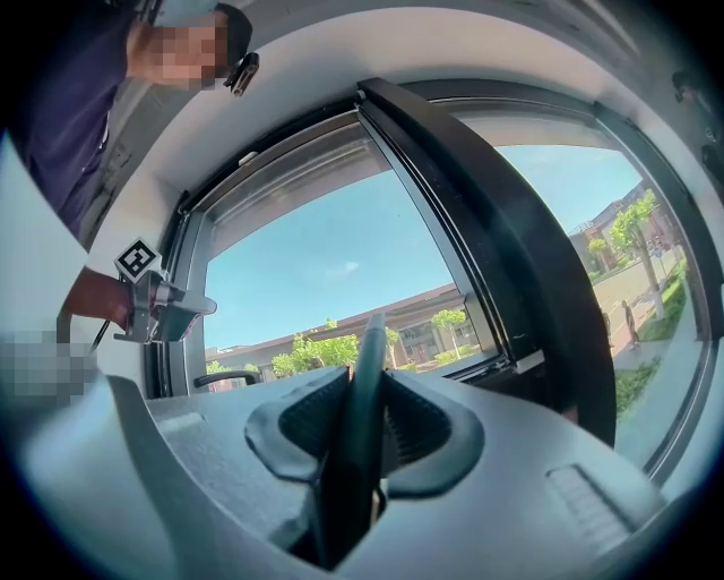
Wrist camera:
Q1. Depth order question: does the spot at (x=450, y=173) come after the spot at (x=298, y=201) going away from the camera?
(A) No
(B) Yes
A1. (A)

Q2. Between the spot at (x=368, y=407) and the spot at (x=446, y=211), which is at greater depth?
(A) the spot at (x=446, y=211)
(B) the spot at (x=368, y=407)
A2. (A)

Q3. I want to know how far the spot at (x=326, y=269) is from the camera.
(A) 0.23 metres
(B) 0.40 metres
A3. (B)

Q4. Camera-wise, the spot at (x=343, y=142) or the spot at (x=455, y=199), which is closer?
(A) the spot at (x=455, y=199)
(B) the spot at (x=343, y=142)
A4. (A)

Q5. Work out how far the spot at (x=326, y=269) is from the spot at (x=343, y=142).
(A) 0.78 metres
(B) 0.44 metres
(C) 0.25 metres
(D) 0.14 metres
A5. (B)

